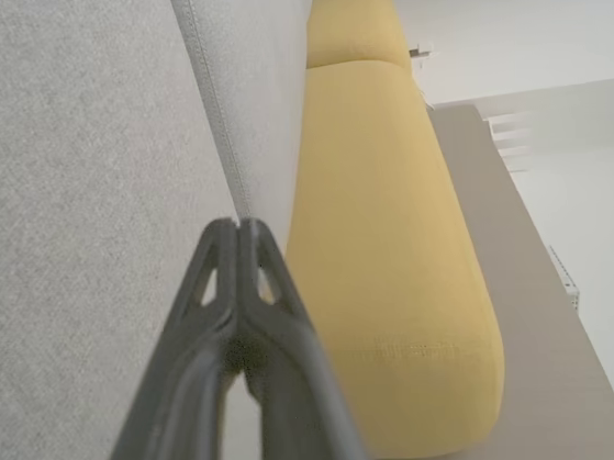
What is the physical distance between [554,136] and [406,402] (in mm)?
1590

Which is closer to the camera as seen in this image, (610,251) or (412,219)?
(412,219)

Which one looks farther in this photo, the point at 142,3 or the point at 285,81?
the point at 285,81

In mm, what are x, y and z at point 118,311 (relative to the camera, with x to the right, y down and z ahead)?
(-88, 38, 246)

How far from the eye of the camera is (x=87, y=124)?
0.23 m

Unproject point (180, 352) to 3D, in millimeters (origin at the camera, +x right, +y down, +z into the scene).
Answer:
(-17, 16, 71)

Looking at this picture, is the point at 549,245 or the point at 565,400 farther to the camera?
the point at 549,245

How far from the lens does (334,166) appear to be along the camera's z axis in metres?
1.22

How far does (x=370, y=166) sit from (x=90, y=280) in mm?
1016

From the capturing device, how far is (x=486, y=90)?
2084mm

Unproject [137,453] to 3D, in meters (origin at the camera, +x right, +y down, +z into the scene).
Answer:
(-0.018, 0.024, 0.058)

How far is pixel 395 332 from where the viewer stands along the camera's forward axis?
84.9 centimetres

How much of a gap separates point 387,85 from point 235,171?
38.17 inches

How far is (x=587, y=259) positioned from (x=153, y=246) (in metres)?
1.70

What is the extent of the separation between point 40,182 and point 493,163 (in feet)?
5.45

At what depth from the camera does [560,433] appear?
1.02 m

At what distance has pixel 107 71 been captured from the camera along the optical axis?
25.5cm

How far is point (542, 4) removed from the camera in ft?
8.82

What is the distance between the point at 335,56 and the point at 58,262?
1.70 metres

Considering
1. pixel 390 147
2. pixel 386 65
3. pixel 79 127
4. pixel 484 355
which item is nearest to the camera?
pixel 79 127

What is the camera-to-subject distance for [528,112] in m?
2.07

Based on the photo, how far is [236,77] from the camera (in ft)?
2.15

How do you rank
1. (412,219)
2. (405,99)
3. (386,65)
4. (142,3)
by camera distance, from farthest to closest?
(386,65), (405,99), (412,219), (142,3)
